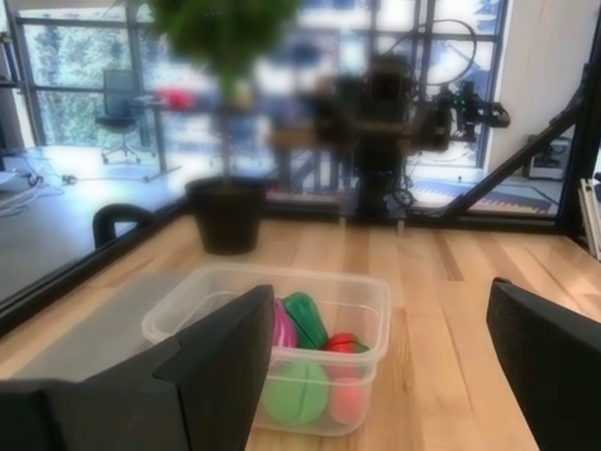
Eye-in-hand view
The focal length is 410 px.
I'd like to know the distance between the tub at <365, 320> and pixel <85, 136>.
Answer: About 508 centimetres
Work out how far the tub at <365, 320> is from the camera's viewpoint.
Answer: About 35 centimetres
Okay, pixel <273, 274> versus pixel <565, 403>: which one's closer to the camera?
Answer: Pixel <565, 403>
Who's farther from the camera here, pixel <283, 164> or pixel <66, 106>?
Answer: Pixel <66, 106>
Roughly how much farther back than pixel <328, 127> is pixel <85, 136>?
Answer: About 413 centimetres
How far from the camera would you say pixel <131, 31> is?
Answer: About 426 centimetres
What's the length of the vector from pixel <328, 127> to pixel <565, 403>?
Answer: About 53 centimetres
